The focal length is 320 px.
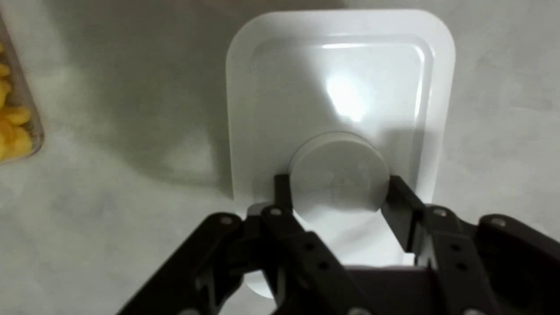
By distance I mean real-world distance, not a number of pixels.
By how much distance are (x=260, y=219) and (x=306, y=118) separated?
0.189 feet

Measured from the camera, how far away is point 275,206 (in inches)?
5.00

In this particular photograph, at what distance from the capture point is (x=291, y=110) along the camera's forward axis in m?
0.154

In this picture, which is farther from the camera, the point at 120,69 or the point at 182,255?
the point at 120,69

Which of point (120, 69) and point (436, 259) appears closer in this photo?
point (436, 259)

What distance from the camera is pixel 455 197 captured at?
11.23 inches

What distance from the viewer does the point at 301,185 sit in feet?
0.518

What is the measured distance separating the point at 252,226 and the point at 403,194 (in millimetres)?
70

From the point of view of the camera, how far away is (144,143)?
0.910ft

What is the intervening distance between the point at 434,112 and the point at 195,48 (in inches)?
7.35

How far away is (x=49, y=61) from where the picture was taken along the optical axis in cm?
26.3

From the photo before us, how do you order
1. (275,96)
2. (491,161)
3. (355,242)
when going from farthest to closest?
(491,161) > (355,242) > (275,96)

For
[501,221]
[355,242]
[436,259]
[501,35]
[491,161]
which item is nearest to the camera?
[436,259]

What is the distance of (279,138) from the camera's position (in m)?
0.159

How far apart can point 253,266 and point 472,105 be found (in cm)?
23.8

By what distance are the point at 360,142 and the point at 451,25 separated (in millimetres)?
167

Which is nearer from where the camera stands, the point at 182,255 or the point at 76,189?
the point at 182,255

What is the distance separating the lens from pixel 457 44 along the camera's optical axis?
0.832 feet

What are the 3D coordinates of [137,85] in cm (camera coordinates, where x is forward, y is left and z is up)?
(26.6, 11.6, 5.9)

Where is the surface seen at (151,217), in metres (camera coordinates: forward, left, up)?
(0.293, 0.116, -0.054)

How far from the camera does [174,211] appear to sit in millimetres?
292

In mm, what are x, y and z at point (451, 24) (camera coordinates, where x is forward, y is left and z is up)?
(250, -132, 103)

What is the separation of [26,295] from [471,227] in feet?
1.264
